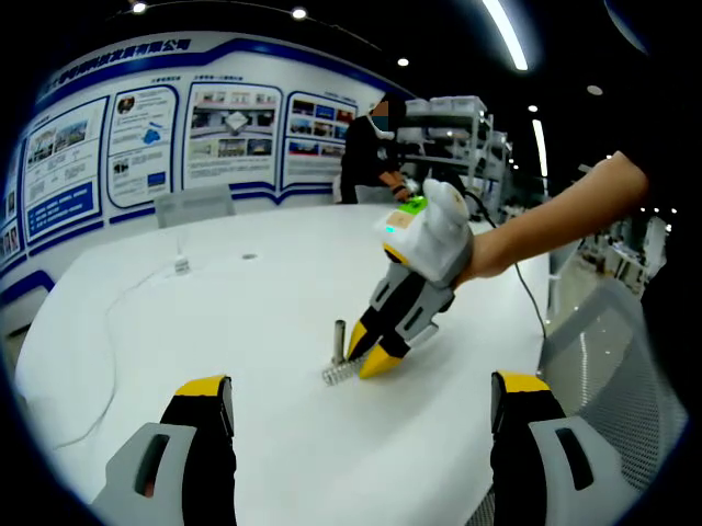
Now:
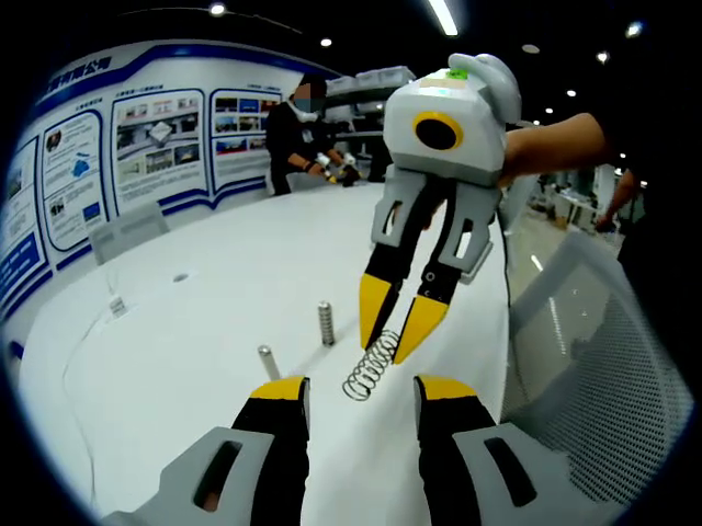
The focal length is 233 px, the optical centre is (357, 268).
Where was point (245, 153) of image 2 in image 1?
[316, 158]
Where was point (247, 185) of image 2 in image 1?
[313, 188]
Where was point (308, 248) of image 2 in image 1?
[374, 256]
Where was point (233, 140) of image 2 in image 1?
[306, 143]
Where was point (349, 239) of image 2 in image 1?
hidden
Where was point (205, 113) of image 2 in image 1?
[282, 112]
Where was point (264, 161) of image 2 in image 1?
[334, 169]
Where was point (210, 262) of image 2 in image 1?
[279, 249]
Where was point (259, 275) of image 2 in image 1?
[327, 270]
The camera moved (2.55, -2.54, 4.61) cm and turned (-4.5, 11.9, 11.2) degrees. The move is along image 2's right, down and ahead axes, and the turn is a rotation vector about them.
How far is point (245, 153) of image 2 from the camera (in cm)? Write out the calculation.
Match in image 1: (316, 158)
Lens distortion: too large to triangulate
Estimated depth ≈ 204.4 cm
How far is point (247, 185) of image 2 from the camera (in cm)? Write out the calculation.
Match in image 1: (313, 188)
Lens distortion: too large to triangulate
Estimated depth ≈ 220.9 cm
